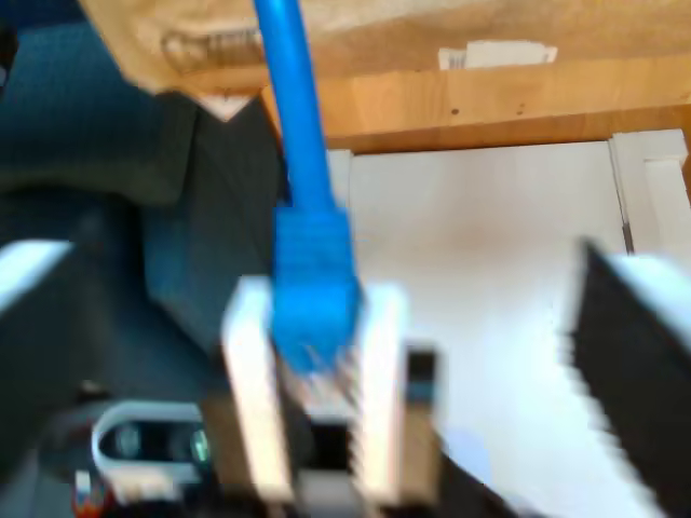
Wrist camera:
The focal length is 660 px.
<question>Out of the point at <539, 444> and the point at <177, 82>, which one is the farther away?</question>
<answer>point at <539, 444></answer>
<question>Report the depth value at the point at <538, 281>. Give it in meters. A rough figure will do. Digits only.</question>
<answer>1.8</answer>
<question>How far does the point at <390, 95> sit from the point at <539, 444> (meters)? A rough figure will do. Digits only.</question>
<answer>1.1</answer>
<question>Work out how far the point at <563, 465> is from the camera's viewpoint. Give it in meters. A rough figure will do. Digits only.</question>
<answer>1.5</answer>
